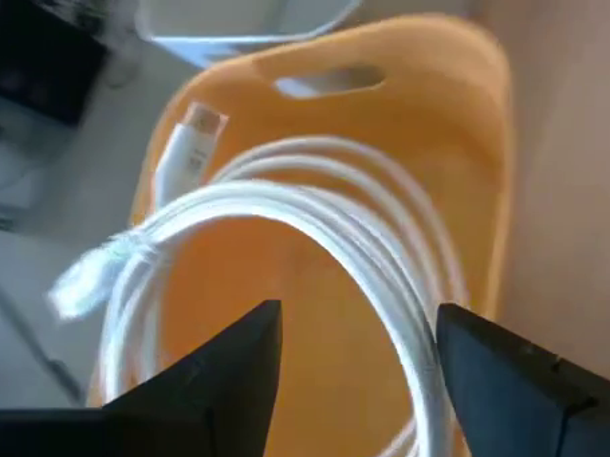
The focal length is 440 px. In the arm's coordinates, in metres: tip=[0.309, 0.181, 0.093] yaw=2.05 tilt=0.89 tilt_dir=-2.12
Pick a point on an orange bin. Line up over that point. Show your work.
Orange bin: at (477, 161)
Spot straight below the gripper: (375, 327)
Error right in the image ≈ 0.023 m
Error up in the image ≈ 0.074 m
Image right, in the arm's axes = (cos(yaw), sin(yaw)) = (cos(2.05), sin(2.05)) = (-0.461, 0.887)
Image up, in the arm's axes = (-sin(yaw), cos(yaw)) = (-0.887, -0.461)
Move = error right × image right + error up × image up = 0.023 × (-0.461, 0.887) + 0.074 × (-0.887, -0.461) = (-0.076, -0.014) m
Goal = tip + move = (0.309, 0.181) + (-0.076, -0.014) = (0.233, 0.167) m
Distance to move = √((-0.076)² + (-0.014)²) = 0.077 m
Lined up to begin with (within 0.02 m)? 0.077 ≥ 0.02, so no
